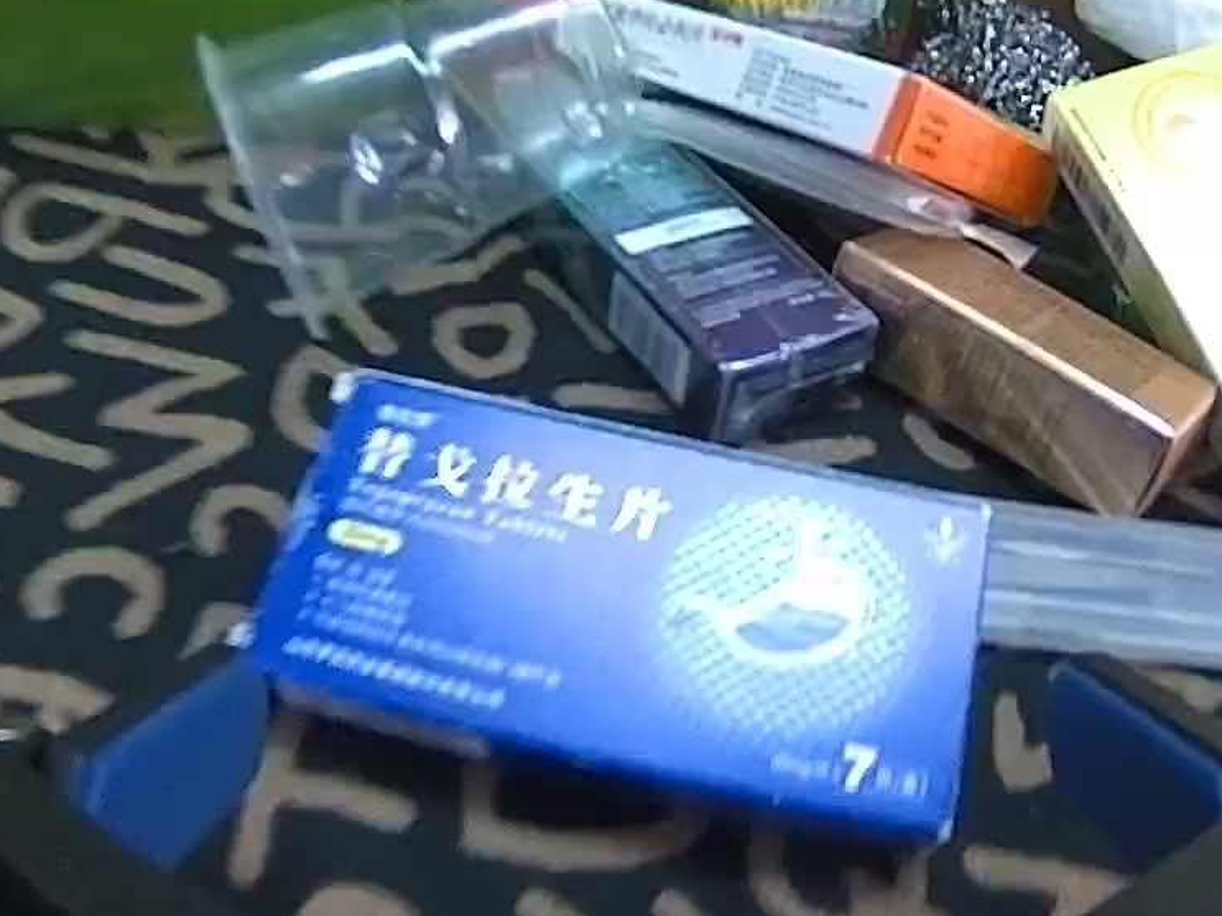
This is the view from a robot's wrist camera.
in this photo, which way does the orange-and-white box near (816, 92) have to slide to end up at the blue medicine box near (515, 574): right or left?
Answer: left
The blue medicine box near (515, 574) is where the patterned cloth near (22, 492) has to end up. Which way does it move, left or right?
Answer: right
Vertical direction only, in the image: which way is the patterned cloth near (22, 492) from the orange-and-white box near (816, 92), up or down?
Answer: down
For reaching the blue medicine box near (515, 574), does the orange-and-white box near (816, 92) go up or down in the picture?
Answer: down
